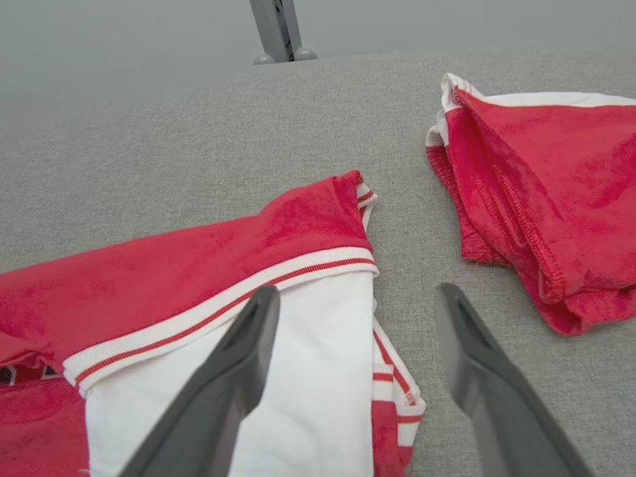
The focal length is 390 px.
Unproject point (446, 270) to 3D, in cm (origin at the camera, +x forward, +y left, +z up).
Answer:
(21.9, -7.4, -1.9)

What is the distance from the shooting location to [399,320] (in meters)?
0.208

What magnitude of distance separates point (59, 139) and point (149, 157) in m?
0.101

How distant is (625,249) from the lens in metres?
0.170

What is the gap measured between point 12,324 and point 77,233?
0.073 m

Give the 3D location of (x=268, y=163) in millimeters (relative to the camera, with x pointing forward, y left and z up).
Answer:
(286, 36, 56)

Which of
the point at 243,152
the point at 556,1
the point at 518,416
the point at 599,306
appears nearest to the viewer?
the point at 518,416

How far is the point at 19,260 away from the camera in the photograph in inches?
10.80

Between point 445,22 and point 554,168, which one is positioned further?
point 445,22

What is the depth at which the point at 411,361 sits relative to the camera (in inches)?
7.75

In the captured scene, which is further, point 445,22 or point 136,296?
point 445,22

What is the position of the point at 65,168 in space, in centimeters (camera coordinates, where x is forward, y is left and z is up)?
(31.9, 20.2, 5.7)

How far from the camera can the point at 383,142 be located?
0.282 m

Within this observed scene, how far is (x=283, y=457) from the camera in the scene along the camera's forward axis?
0.172 m

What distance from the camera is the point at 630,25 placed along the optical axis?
492 millimetres

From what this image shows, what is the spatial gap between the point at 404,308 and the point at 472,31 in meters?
0.478

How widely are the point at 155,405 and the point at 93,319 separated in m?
0.066

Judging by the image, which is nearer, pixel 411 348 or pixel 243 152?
pixel 411 348

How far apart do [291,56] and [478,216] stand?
452 mm

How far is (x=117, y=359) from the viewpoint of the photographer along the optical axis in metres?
0.197

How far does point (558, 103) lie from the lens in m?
0.239

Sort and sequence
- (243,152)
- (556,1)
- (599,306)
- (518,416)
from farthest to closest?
(556,1) → (243,152) → (599,306) → (518,416)

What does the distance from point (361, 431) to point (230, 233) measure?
5.25 inches
